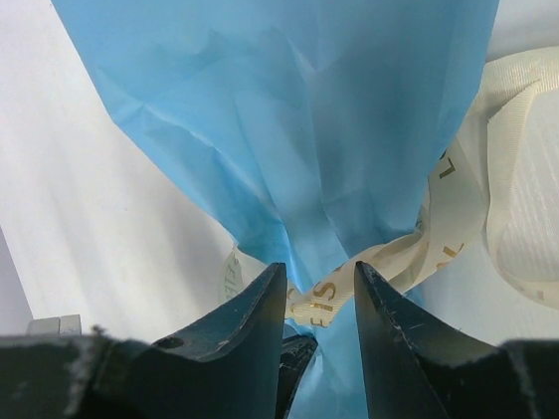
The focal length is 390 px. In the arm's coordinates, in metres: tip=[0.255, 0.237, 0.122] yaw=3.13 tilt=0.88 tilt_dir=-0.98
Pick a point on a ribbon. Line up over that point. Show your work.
Ribbon: pixel (503, 167)
Where the gripper would land: (383, 236)
Gap right in the image ≈ 0.047 m
Gap up in the image ≈ 0.034 m
Image right, in the arm's axes = (cos(yaw), sin(yaw)) = (cos(3.13), sin(3.13)) = (-1.000, 0.012)
Image up, in the arm's axes = (-sin(yaw), cos(yaw)) = (-0.012, -1.000)
Move = gap right × image right + gap up × image up = 0.047 × (-1.000, 0.012) + 0.034 × (-0.012, -1.000) = (-0.047, -0.033) m
Target = tip + move = (0.255, 0.237) + (-0.047, -0.033) = (0.208, 0.204) m
Length of the move = √((-0.047)² + (-0.033)²) = 0.057 m
Already lined up (within 0.02 m)? 0.057 ≥ 0.02, so no
